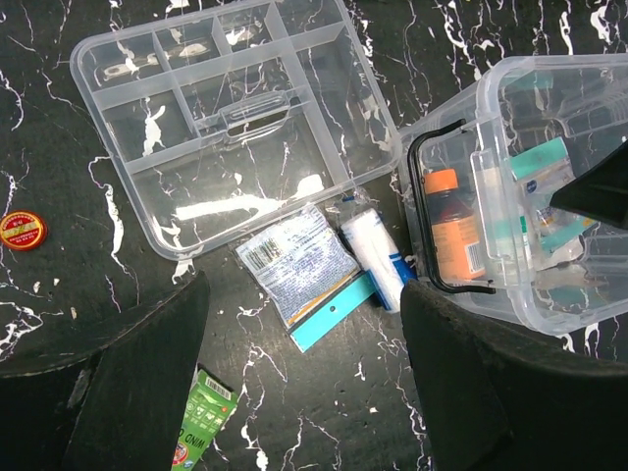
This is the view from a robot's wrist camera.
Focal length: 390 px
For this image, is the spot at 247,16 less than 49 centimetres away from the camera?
Yes

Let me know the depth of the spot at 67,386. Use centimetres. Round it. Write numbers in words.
Six centimetres

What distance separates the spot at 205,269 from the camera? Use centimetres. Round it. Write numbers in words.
Twenty-eight centimetres

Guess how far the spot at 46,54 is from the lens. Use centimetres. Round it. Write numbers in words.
Twenty-six centimetres

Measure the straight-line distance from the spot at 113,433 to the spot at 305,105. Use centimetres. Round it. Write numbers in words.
Twenty-seven centimetres

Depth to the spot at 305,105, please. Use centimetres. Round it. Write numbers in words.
Thirty-one centimetres

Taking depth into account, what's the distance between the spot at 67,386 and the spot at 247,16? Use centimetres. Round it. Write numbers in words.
Thirty centimetres

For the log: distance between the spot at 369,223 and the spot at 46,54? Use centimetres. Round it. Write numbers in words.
Twenty-five centimetres

